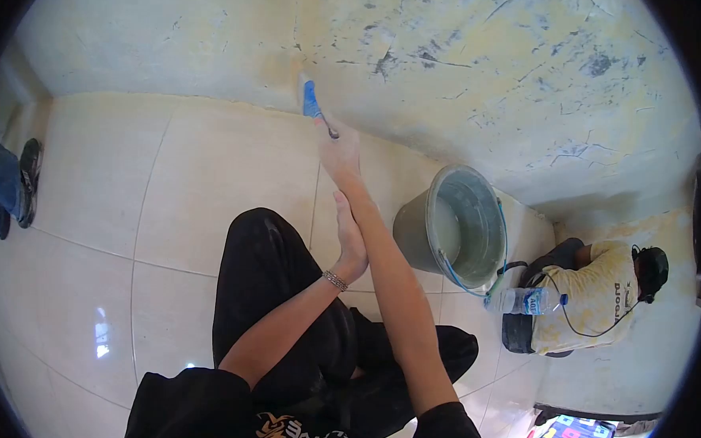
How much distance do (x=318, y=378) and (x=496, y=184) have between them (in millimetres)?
880

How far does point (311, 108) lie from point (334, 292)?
0.297 m

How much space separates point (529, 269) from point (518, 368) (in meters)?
0.467

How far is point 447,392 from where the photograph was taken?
8.36 inches

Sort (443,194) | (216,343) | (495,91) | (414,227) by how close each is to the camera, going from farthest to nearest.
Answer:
(443,194), (414,227), (495,91), (216,343)

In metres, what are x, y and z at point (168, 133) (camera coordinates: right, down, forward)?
(-0.427, -0.207, 0.434)

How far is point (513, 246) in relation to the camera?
0.866m

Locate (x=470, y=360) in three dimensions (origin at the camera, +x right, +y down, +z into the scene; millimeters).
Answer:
(280, 321, 443)

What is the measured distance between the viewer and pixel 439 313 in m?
0.649

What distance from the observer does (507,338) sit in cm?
71.9

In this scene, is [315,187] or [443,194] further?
[443,194]

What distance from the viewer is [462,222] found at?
63.2 centimetres

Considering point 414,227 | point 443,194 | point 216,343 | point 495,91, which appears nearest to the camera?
point 216,343

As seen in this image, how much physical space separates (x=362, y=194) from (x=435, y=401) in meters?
0.280

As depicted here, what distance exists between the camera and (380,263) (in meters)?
0.307

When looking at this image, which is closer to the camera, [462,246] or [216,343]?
[216,343]

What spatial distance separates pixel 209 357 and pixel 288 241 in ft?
0.871

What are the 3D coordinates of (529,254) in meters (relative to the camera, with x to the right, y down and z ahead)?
(0.807, 0.154, 0.875)

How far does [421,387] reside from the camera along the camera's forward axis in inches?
8.50

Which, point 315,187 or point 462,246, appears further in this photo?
point 462,246

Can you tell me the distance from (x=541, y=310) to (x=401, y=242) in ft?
1.611

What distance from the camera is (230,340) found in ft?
1.014

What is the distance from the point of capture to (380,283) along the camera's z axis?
0.306 meters
